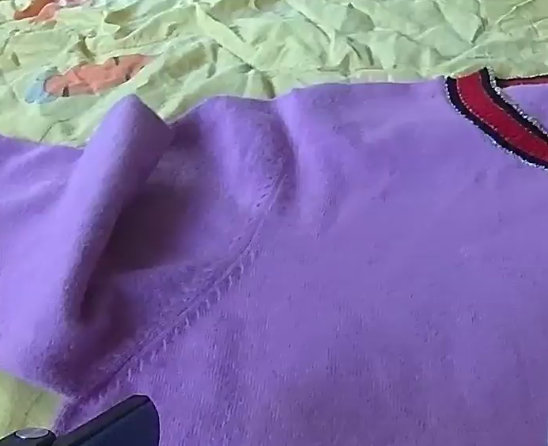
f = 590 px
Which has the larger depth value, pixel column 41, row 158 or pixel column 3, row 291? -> pixel column 41, row 158
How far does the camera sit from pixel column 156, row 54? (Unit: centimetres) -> 41.2
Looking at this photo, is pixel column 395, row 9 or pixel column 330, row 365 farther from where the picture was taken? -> pixel column 395, row 9
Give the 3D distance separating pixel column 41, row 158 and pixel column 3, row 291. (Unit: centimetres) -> 9.9
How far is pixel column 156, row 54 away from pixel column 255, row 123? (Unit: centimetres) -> 14.9
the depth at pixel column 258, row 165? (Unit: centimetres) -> 28.9
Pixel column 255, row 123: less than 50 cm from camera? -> Yes
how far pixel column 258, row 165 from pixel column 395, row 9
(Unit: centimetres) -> 23.9
